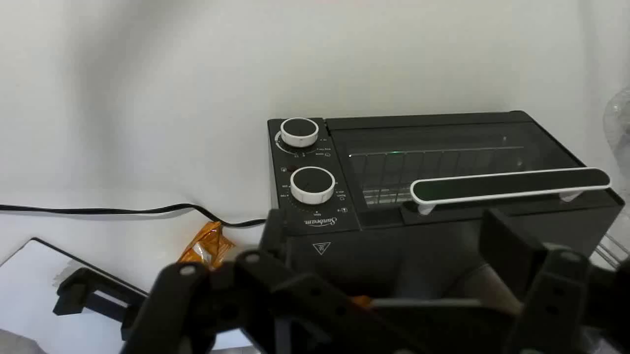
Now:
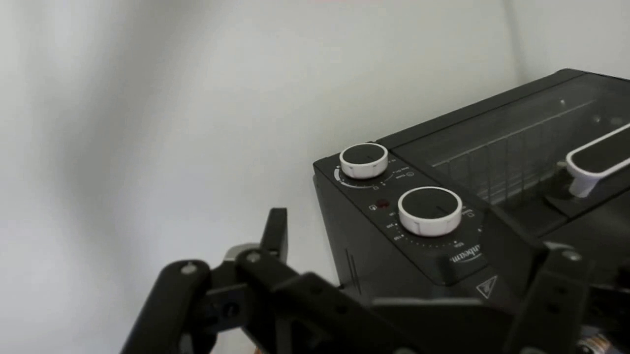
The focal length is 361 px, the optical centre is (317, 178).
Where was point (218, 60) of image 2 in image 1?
[212, 17]
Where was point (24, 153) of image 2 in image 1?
[54, 45]
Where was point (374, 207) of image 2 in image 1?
[284, 169]
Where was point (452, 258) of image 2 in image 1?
[305, 221]
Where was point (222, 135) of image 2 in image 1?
[203, 76]
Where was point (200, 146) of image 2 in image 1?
[184, 79]
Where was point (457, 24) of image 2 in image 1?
[429, 44]
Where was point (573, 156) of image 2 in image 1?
[416, 184]
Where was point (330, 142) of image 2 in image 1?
[290, 108]
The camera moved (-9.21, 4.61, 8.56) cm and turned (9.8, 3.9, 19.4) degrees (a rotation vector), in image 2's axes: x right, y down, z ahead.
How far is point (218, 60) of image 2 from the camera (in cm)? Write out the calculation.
Match in image 1: (212, 17)
Lens distortion: small
With the camera's turn undone = (212, 17) rotated by (-9.8, -3.9, -19.4) degrees = (154, 128)
Disparity in y = 128 − 60 = 68 px
Pixels from centre = 128 − 178 = -50 px
Depth = (focal length × move down − pixels from centre × move ahead) / disparity = (361 × 4.61 − (-50) × 8.56) / 68 = (1664.21 − (-428)) / 68 = 2092.21 / 68 = 30.8 cm
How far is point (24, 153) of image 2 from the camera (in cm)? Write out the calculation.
Match in image 1: (54, 45)
Lens distortion: small
With the camera's turn undone = (54, 45) rotated by (-9.8, -3.9, -19.4) degrees = (2, 205)
Disparity in y = 205 − 153 = 52 px
Pixels from centre = 205 − 178 = 27 px
Depth = (focal length × move down − pixels from centre × move ahead) / disparity = (361 × 4.61 − 27 × 8.56) / 52 = (1664.21 − 231.12) / 52 = 1433.09 / 52 = 27.6 cm
